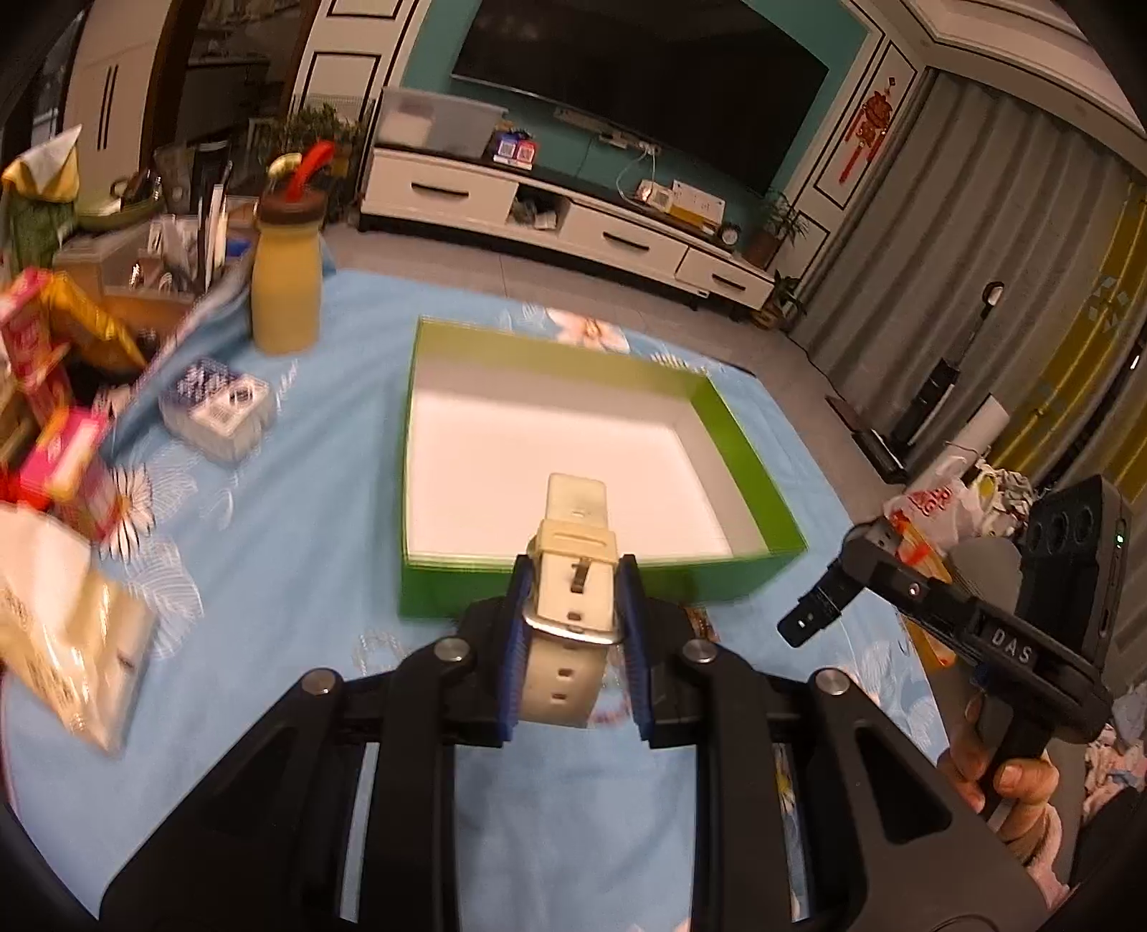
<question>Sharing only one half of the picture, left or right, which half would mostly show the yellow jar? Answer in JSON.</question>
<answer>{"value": "left"}</answer>
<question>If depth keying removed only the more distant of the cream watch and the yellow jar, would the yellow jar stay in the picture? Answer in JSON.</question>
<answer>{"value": "no"}</answer>
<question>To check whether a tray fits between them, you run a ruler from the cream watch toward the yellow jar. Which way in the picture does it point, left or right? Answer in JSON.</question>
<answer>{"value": "left"}</answer>
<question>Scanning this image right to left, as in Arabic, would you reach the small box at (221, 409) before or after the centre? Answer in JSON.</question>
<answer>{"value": "after"}</answer>
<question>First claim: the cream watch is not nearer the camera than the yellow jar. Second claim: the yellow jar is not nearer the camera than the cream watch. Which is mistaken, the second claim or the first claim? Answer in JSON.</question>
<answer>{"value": "the first claim"}</answer>
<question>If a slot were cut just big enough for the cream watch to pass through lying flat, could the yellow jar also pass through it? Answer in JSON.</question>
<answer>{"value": "no"}</answer>
